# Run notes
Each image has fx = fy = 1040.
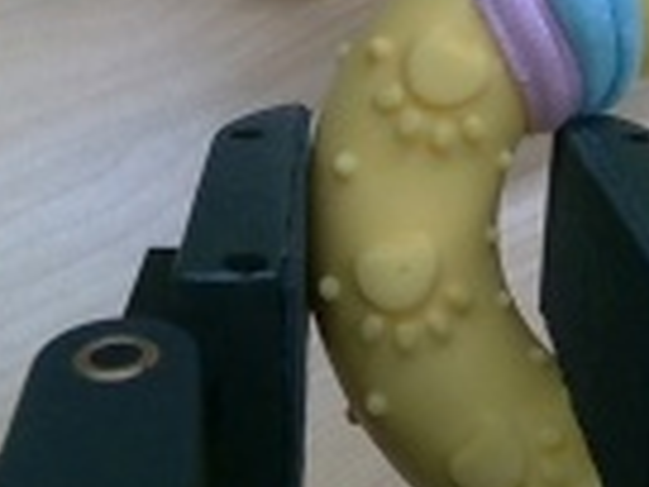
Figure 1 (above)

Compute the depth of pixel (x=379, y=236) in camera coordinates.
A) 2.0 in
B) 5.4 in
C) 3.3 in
C)

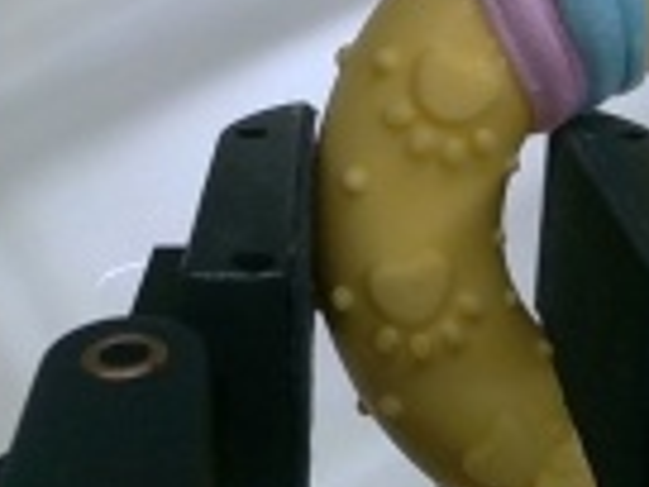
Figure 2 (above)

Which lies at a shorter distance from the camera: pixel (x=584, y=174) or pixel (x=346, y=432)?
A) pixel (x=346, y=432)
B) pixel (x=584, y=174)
B)

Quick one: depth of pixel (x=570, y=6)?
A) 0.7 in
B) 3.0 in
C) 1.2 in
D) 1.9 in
B)

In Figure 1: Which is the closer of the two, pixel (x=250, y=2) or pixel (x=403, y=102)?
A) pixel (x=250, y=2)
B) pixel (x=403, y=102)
B)

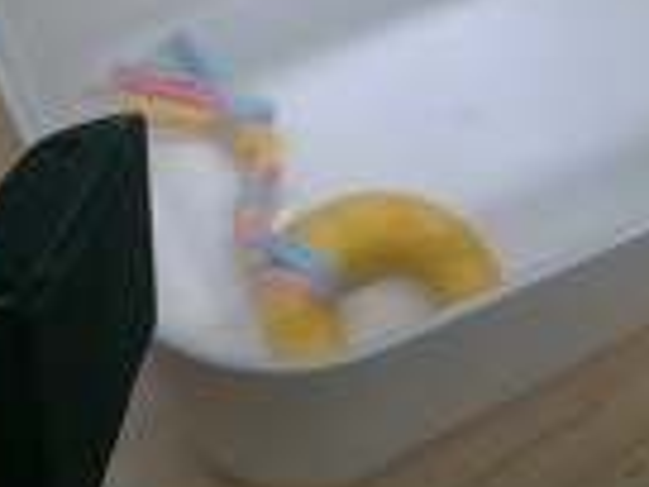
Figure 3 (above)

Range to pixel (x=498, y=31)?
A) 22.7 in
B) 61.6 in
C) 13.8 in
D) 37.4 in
C)

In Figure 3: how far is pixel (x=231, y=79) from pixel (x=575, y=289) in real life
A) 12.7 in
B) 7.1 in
B)

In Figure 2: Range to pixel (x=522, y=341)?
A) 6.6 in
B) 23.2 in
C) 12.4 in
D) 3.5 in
D)

